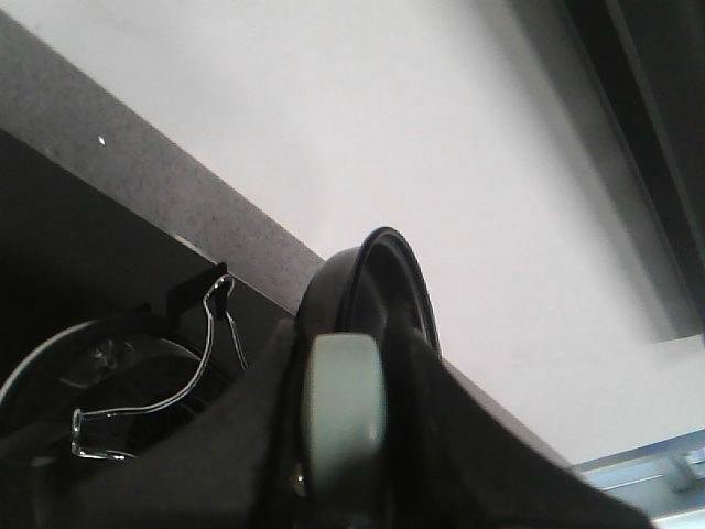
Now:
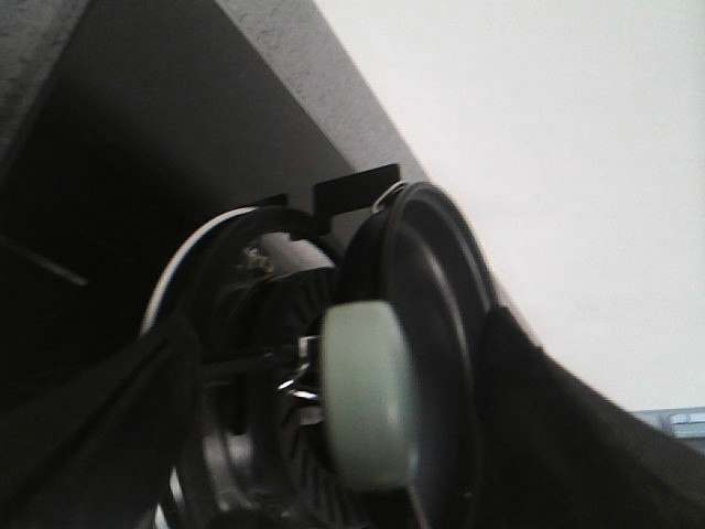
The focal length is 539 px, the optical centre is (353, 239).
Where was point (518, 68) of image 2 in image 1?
[359, 163]
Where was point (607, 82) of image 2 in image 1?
[435, 160]
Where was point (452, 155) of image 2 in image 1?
[339, 242]
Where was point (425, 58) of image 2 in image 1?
[282, 170]
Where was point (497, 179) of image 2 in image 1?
hidden
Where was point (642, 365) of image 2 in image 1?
[607, 401]
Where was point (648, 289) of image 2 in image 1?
[569, 325]
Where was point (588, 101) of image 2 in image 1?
[429, 177]
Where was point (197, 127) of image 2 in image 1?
[49, 267]
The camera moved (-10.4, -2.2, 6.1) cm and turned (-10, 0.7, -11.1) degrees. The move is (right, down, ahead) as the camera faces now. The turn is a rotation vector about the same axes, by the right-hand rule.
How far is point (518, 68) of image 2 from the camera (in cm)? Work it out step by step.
In image 1: (359, 163)
Lens distortion: small
Without the rotation = (359, 163) rotated by (10, -0.7, 11.1) degrees = (377, 66)
Disparity in x = 377 - 518 = -141 px
Pixels from centre = 377 - 353 = 24 px
Depth = (focal length * move right - pixels from centre * move ahead) / disparity = (539 * (-10.4) - 24 * 6.1) / (-141) = (-5605.6 - 146.4) / (-141) = -5752 / (-141) = 40.8 cm
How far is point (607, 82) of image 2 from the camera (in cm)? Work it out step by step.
In image 1: (435, 160)
Lens distortion: small
Without the rotation = (435, 160) rotated by (10, -0.7, 11.1) degrees = (455, 79)
Disparity in x = 455 - 607 = -152 px
Pixels from centre = 455 - 353 = 102 px
Depth = (focal length * move right - pixels from centre * move ahead) / disparity = (539 * (-10.4) - 102 * 6.1) / (-152) = (-5605.6 - 622.2) / (-152) = -6227.8 / (-152) = 41.0 cm
